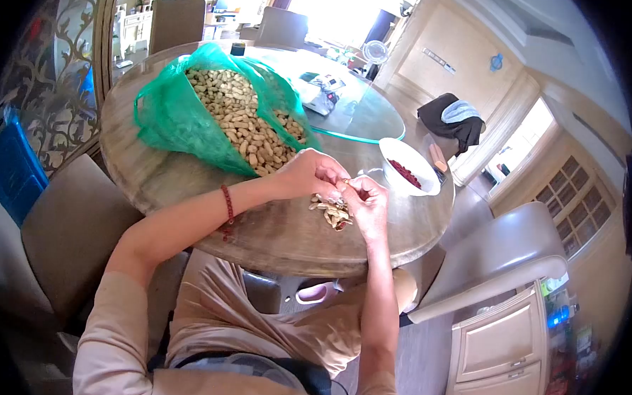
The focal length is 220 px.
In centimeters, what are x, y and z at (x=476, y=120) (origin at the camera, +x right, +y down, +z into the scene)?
(97.6, -47.4, 99.9)

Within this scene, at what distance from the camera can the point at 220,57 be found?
14.97 inches

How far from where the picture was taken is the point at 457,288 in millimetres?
609

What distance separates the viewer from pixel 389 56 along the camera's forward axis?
2043 mm

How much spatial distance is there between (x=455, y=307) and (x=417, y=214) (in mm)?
387

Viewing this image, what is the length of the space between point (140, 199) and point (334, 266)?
1.176ft

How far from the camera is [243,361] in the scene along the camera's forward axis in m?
0.270

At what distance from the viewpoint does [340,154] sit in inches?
20.71

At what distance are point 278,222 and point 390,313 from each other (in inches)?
9.89

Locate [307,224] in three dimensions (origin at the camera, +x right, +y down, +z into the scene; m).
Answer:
(-0.014, 0.046, 0.364)

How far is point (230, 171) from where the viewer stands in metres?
0.350

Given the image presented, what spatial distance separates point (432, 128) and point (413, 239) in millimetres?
1077

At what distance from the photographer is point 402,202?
51.4 cm

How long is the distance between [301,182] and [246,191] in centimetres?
7.8

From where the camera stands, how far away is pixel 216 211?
0.919 feet

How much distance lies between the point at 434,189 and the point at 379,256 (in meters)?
0.306

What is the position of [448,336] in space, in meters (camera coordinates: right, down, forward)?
(0.952, 0.962, 1.086)

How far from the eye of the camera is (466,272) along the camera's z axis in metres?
0.666
